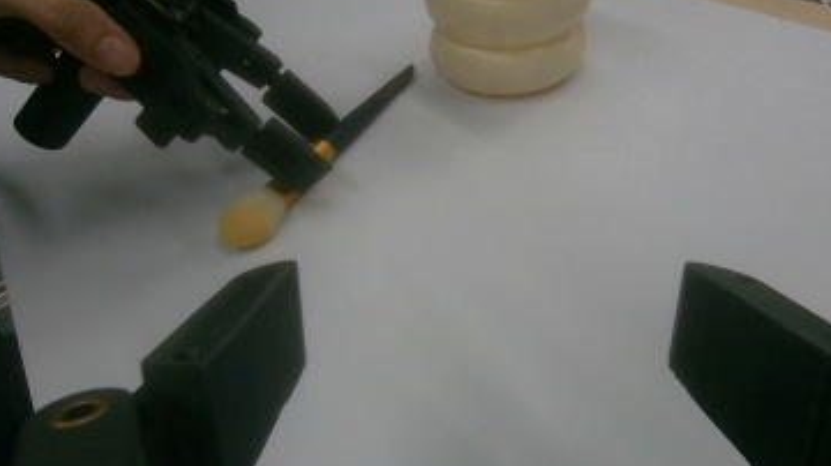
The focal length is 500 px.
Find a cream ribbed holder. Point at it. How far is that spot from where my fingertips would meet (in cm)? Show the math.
Where the fingertips would meet: pixel (480, 283), depth ≈ 11.2 cm
Cream ribbed holder: pixel (506, 38), depth ≈ 28.6 cm
Ahead = object depth - fingertip depth = 28.6 - 11.2 = 17.4 cm
Right of the fingertips ≈ 2.9 cm
Down from the fingertips ≈ -13.0 cm
Distance = sqrt(ahead^2 + right^2 + down^2) = sqrt(17.4^2 + 2.9^2 + (-13.0)^2) = 21.9 cm
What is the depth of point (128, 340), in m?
0.215
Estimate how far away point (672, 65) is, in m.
0.331
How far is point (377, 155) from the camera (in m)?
0.289
